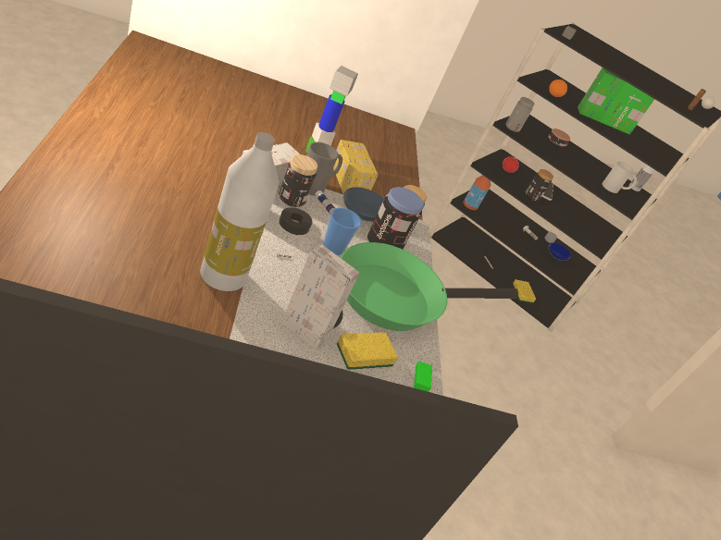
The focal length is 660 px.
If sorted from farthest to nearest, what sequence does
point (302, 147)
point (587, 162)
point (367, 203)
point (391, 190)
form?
point (587, 162)
point (302, 147)
point (367, 203)
point (391, 190)

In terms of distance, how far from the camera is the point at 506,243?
2770 millimetres

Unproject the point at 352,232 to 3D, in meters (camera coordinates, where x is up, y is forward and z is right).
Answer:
(0.078, 1.380, -0.018)

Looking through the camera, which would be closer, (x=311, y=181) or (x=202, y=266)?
(x=202, y=266)

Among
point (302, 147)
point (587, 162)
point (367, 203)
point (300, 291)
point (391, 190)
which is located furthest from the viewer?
point (587, 162)

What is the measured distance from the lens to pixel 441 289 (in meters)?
1.40

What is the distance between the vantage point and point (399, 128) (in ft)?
6.55

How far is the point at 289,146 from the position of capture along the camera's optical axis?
1.54 m

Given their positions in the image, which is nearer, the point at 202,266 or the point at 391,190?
the point at 202,266

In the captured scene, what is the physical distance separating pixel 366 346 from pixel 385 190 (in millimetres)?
600

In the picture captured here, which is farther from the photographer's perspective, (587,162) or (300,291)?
(587,162)

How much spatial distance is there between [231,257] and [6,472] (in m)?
0.49

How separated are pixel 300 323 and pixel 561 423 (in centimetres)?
152.5

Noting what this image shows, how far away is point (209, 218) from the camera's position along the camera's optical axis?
1.37 meters

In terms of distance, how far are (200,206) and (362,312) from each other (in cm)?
41.4

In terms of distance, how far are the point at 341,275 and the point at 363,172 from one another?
0.54 m

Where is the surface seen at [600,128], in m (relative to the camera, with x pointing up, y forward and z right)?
(0.520, 2.422, 0.878)

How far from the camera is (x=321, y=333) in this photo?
117.0 cm

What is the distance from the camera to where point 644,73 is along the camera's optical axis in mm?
2428

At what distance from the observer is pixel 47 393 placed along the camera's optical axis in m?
0.91

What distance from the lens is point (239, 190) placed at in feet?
3.56

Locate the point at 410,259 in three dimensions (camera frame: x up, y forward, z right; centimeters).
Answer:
(2.3, 144.6, 10.9)

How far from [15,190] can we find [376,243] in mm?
713
